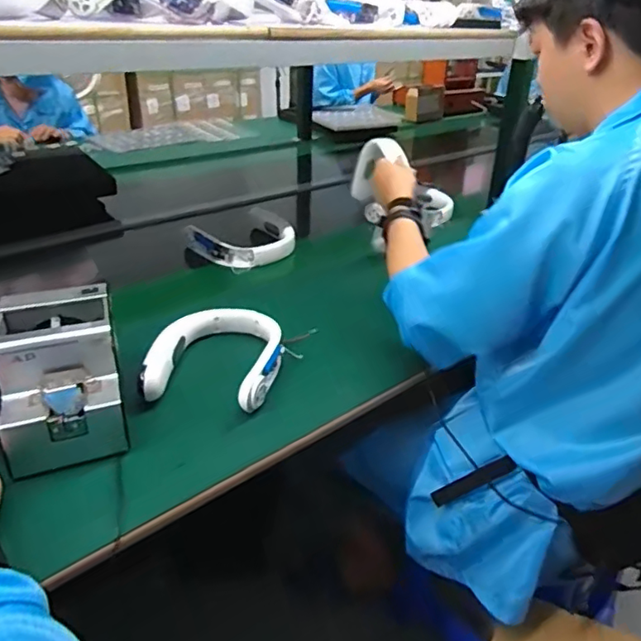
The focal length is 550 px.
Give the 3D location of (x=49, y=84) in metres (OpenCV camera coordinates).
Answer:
(-0.922, -0.808, 1.884)

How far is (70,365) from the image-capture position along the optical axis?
2.247ft

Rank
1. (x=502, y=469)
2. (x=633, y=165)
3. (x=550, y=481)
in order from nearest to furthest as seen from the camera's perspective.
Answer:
(x=633, y=165), (x=550, y=481), (x=502, y=469)

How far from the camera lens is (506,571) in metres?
0.863

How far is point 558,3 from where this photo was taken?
662 mm

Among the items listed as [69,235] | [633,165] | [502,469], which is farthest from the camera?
[69,235]

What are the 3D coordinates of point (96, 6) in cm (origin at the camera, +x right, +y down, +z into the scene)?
(-34.6, -48.7, 83.7)

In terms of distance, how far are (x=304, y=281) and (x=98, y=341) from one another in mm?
536

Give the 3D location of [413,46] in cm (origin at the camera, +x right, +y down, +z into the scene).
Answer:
(19.3, -56.7, 107.1)

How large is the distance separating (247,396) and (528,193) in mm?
444

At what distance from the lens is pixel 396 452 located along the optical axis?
1040mm

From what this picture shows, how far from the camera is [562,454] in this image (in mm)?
753

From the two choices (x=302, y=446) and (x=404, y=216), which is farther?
(x=404, y=216)

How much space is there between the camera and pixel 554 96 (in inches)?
30.86

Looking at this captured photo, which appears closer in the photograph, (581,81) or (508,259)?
(508,259)

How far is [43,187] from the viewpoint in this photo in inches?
54.96

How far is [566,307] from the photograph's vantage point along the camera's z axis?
64.8 cm

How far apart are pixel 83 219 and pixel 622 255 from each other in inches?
50.61

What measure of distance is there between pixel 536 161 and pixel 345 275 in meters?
0.565

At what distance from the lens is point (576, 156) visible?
598mm

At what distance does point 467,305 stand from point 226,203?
938mm

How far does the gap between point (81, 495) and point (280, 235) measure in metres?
0.712

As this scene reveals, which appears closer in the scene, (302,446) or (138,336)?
(302,446)
